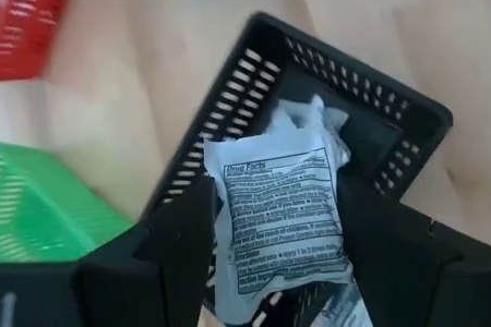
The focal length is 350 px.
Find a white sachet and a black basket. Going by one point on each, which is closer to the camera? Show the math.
White sachet: at (278, 230), depth ≈ 10.4 cm
Black basket: at (283, 65), depth ≈ 23.0 cm
Compare the depths: 10.4 < 23.0
Closer to the camera: white sachet
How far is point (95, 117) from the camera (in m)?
0.301
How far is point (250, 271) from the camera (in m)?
0.101
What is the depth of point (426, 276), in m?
0.063
